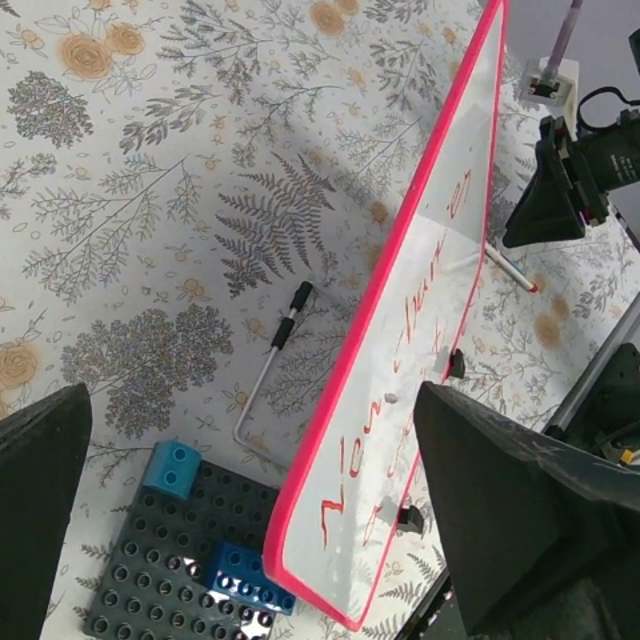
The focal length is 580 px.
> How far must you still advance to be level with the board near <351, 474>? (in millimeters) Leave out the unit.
40
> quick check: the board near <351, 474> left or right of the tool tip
right
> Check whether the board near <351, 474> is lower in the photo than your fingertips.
yes
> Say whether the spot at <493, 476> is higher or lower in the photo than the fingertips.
lower
